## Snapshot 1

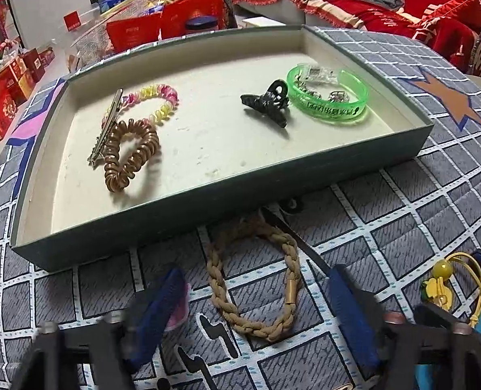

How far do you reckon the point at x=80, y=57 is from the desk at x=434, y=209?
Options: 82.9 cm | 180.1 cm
82.9 cm
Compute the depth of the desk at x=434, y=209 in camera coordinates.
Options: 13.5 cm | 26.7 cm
13.5 cm
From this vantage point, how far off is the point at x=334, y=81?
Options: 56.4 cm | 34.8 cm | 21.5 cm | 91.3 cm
21.5 cm
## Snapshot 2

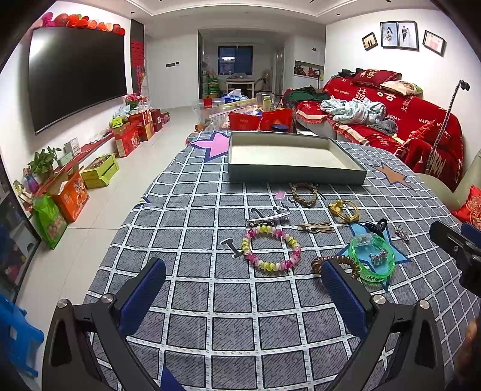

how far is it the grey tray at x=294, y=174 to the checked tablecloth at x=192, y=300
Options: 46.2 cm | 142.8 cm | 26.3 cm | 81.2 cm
26.3 cm
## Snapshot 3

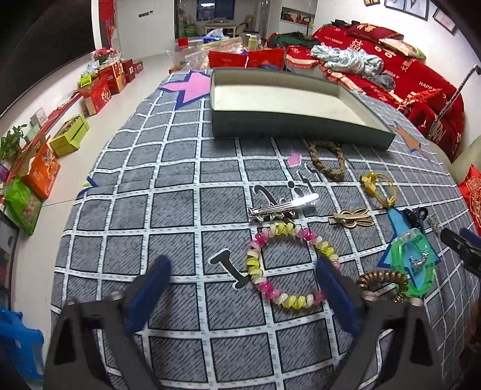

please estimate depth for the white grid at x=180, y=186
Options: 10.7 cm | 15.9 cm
15.9 cm
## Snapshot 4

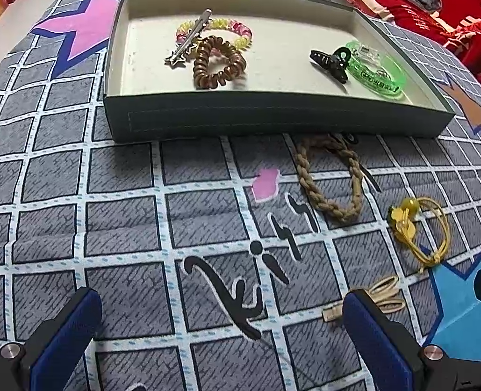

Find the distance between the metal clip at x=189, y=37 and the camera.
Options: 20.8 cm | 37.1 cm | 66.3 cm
20.8 cm
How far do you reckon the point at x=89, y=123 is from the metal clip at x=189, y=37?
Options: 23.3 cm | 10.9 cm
10.9 cm
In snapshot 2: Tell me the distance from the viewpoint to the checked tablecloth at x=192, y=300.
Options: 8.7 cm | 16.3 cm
16.3 cm
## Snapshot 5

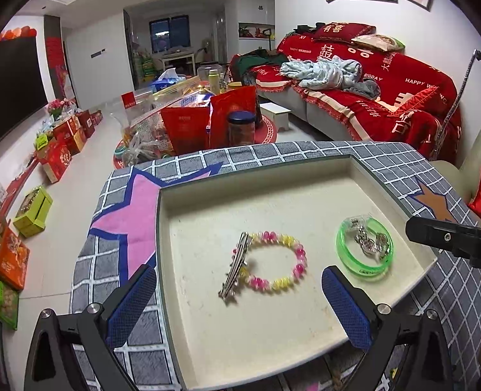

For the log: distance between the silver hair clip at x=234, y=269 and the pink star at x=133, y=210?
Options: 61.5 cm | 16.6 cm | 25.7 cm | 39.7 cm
16.6 cm
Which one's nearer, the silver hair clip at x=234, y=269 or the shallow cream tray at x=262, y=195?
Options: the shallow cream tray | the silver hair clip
the silver hair clip
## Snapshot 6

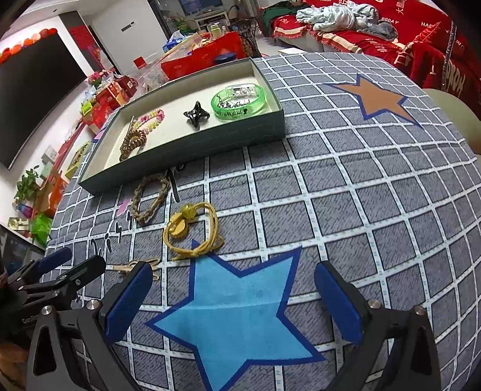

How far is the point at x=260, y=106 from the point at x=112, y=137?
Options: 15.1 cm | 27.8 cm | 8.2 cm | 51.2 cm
27.8 cm
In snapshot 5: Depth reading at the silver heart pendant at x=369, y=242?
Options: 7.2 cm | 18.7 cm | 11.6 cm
18.7 cm
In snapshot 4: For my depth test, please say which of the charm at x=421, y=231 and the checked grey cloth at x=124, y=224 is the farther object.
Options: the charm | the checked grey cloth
the charm
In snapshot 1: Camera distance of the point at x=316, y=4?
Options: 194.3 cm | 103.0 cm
103.0 cm
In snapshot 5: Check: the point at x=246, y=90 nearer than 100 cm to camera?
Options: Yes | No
Yes
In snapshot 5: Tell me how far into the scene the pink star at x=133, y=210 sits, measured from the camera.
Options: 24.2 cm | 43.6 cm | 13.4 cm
24.2 cm
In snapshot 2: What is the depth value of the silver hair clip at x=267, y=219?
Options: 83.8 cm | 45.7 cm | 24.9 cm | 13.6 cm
24.9 cm
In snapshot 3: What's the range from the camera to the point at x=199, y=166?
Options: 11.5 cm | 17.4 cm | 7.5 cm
17.4 cm
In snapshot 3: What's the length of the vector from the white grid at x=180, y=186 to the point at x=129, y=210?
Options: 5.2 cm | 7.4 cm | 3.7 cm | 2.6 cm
5.2 cm
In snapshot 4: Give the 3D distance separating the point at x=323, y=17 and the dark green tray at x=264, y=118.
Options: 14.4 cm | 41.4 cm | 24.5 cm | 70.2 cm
24.5 cm
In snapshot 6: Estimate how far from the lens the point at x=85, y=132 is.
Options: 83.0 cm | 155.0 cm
155.0 cm
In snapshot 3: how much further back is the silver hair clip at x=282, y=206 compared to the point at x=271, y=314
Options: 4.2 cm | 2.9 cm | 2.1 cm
4.2 cm
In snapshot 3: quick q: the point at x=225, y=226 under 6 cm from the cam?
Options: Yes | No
No
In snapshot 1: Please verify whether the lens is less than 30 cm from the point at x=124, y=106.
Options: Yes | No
Yes
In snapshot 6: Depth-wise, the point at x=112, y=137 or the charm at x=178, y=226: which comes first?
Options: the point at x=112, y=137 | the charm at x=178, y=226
the charm at x=178, y=226
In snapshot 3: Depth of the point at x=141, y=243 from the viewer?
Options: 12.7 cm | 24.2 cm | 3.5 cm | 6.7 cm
12.7 cm
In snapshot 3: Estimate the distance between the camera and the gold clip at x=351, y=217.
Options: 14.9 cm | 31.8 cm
14.9 cm
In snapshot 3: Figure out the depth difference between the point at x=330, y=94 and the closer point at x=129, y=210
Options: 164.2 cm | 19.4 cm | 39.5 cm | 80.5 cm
19.4 cm
